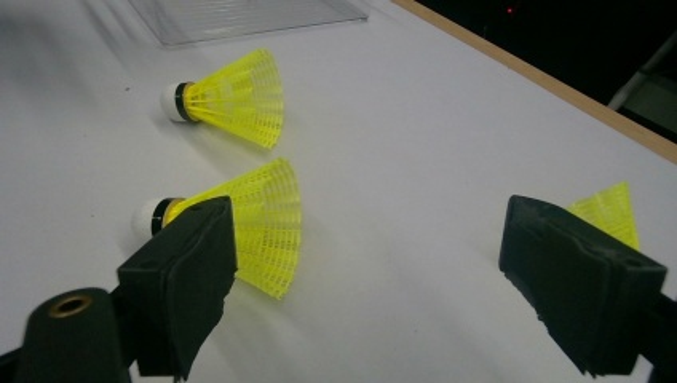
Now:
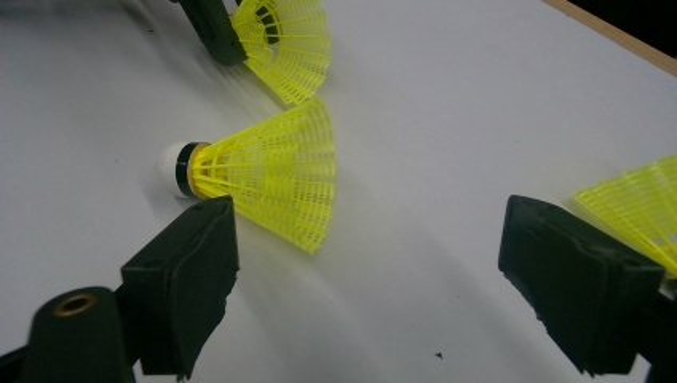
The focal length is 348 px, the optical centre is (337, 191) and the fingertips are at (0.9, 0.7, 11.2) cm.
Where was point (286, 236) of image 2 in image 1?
[255, 283]
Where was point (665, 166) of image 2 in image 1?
[605, 198]
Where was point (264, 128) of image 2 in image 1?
[234, 184]
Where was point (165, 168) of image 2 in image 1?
[140, 223]
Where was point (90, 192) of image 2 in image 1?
[65, 247]
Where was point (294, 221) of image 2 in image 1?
[263, 267]
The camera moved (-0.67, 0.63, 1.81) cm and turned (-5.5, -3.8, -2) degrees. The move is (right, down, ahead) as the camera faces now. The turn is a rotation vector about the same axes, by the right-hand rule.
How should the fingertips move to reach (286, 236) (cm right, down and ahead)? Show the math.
Match in image 1: (255, 283)
Lens distortion: small
Without the rotation = (255, 283) rotated by (5.5, 3.8, 2) degrees = (278, 245)
Shift in y = 245 - 236 = 9 px, too small to triangulate
Estimated depth ≈ 15.4 cm
Right of the camera = (x - centre x) × depth / focal length = (286 - 337) × 15.4 / 348 = -2.3 cm
Down from the camera = (y - centre y) × depth / focal length = (236 - 191) × 15.4 / 348 = 2.0 cm
From the fingertips = (right, down, depth) - fingertips = (-2.3, 2.0, 15.4) - (0.9, 0.7, 11.2) = (-3.2, 1.3, 4.2) cm
Between the fingers? no
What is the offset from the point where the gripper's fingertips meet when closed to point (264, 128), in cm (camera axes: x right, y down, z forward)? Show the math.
Match in image 1: (234, 184)
Lens distortion: small
Without the rotation = (234, 184) rotated by (5.5, 3.8, 2) degrees = (259, 148)
Shift in y = 148 - 128 = 20 px
Pixels from centre = 148 - 191 = -43 px
Depth = (focal length × move down - pixels from centre × move ahead) / shift = (348 × 0.63 - (-43) × 1.81) / 20 = (219.24 - (-77.83)) / 20 = 297.07 / 20 = 14.9 cm
Right of the camera = (x - centre x) × depth / focal length = (264 - 337) × 14.9 / 348 = -3.1 cm
Down from the camera = (y - centre y) × depth / focal length = (128 - 191) × 14.9 / 348 = -2.7 cm
From the fingertips = (right, down, depth) - fingertips = (-3.1, -2.7, 14.9) - (0.9, 0.7, 11.2) = (-4.0, -3.4, 3.7) cm
Between the fingers? no
